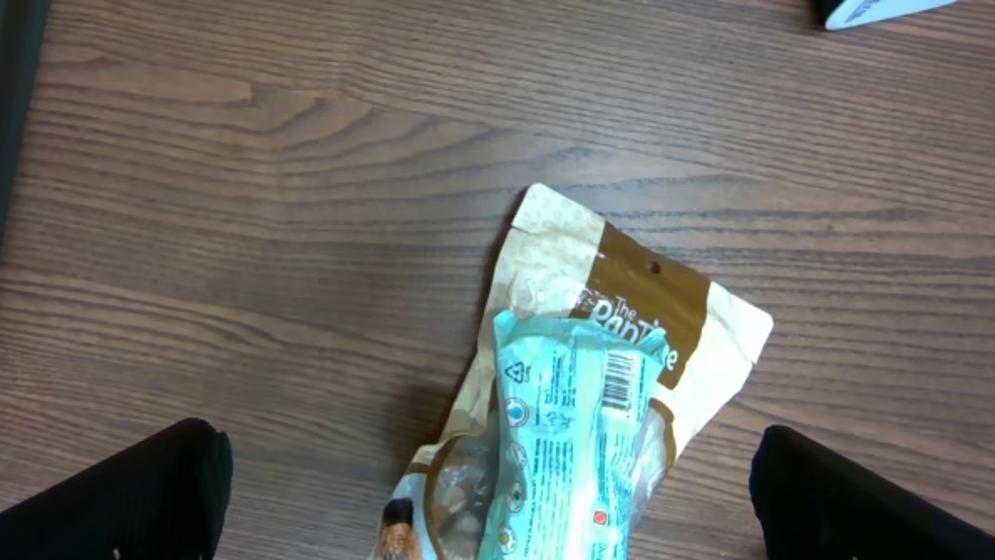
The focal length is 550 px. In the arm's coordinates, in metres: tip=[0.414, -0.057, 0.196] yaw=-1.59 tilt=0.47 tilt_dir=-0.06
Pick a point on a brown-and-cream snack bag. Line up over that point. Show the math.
Brown-and-cream snack bag: pixel (573, 272)
Spot straight below the gripper: (471, 327)
Error right in the picture ≈ 0.048 m
Error up in the picture ≈ 0.031 m
Picture right, in the arm's axes = (cos(yaw), sin(yaw)) = (cos(-1.59), sin(-1.59)) = (-0.019, -1.000)
Picture up, in the arm's axes = (-sin(yaw), cos(yaw)) = (1.000, -0.019)
Move = error right × picture right + error up × picture up = 0.048 × (-0.019, -1.000) + 0.031 × (1.000, -0.019) = (0.030, -0.049) m
Target = tip + move = (0.414, -0.057) + (0.030, -0.049) = (0.444, -0.106) m
Length of the move = √(0.030² + (-0.049)²) = 0.057 m
Lined up already (within 0.02 m)? 0.057 ≥ 0.02, so no
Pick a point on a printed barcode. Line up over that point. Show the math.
Printed barcode: pixel (618, 393)
Spot straight below the gripper: (471, 327)
Error right in the picture ≈ 0.065 m
Error up in the picture ≈ -0.023 m
Picture right, in the arm's axes = (cos(yaw), sin(yaw)) = (cos(-1.59), sin(-1.59)) = (-0.019, -1.000)
Picture up, in the arm's axes = (-sin(yaw), cos(yaw)) = (1.000, -0.019)
Move = error right × picture right + error up × picture up = 0.065 × (-0.019, -1.000) + (-0.023) × (1.000, -0.019) = (-0.024, -0.065) m
Target = tip + move = (0.414, -0.057) + (-0.024, -0.065) = (0.390, -0.122) m
Length of the move = √((-0.024)² + (-0.065)²) = 0.069 m
Lined up already (within 0.02 m)? 0.069 ≥ 0.02, so no
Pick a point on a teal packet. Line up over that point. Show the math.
Teal packet: pixel (577, 376)
Spot straight below the gripper: (471, 327)
Error right in the picture ≈ 0.047 m
Error up in the picture ≈ -0.016 m
Picture right, in the arm's axes = (cos(yaw), sin(yaw)) = (cos(-1.59), sin(-1.59)) = (-0.019, -1.000)
Picture up, in the arm's axes = (-sin(yaw), cos(yaw)) = (1.000, -0.019)
Move = error right × picture right + error up × picture up = 0.047 × (-0.019, -1.000) + (-0.016) × (1.000, -0.019) = (-0.017, -0.047) m
Target = tip + move = (0.414, -0.057) + (-0.017, -0.047) = (0.397, -0.104) m
Length of the move = √((-0.017)² + (-0.047)²) = 0.050 m
Lined up already (within 0.02 m)? 0.050 ≥ 0.02, so no
